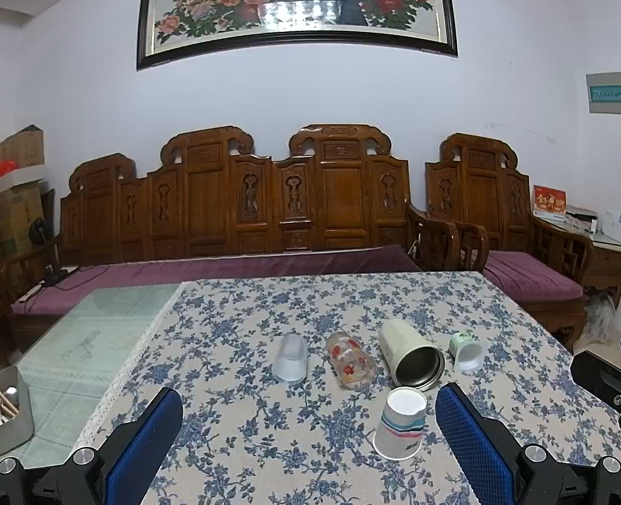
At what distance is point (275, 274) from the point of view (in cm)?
132.4

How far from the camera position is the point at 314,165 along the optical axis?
1.611 metres

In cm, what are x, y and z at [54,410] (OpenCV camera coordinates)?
(-50.2, 28.0, 40.3)

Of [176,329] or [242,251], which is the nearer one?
[176,329]

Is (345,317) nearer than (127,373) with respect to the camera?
No

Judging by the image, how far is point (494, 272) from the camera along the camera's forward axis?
1.201m

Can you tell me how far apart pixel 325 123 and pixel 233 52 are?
0.671 m

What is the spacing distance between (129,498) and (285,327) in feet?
2.140

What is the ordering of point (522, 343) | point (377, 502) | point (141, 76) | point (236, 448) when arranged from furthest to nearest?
point (141, 76), point (522, 343), point (236, 448), point (377, 502)

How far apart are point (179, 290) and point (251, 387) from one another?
1.711 feet

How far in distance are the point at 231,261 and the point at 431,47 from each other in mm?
1647

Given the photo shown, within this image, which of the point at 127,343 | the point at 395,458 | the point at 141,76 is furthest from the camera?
the point at 141,76

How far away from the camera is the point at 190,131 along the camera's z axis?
1.573 meters

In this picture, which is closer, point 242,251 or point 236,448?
point 236,448

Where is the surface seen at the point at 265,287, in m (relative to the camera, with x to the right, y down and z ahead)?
(-0.132, 0.101, 0.908)

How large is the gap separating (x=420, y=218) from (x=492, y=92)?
103.6cm

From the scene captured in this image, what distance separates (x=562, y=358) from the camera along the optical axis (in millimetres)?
509

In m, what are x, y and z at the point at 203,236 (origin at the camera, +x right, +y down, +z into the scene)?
(-0.570, -0.095, 1.630)

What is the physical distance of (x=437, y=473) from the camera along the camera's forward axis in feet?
1.036

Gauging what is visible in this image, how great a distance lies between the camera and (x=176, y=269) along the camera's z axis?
143.5 centimetres

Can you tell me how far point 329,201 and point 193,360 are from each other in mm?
1198

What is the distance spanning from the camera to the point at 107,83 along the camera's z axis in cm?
147.1

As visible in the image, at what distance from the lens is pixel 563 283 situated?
3.624 ft
